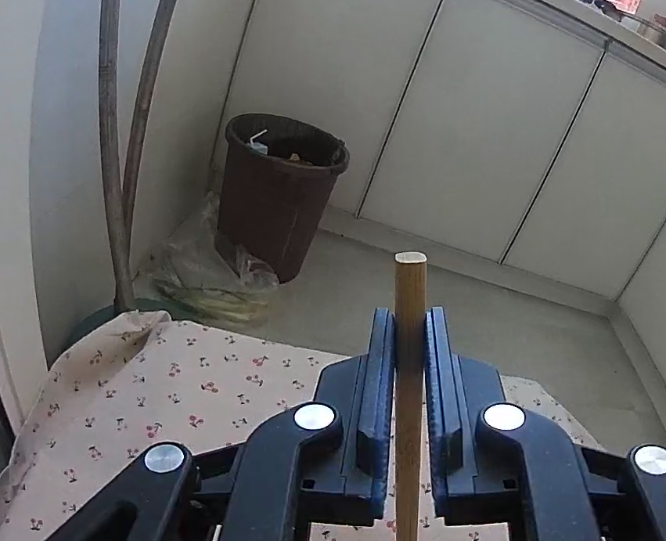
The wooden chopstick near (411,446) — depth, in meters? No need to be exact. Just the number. 0.12
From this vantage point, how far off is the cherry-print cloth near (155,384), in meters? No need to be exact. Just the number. 0.44
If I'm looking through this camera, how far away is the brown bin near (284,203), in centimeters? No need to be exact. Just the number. 91
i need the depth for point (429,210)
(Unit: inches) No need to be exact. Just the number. 47
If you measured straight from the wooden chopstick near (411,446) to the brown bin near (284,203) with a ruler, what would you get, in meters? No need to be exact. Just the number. 0.82
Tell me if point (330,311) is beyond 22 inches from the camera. yep
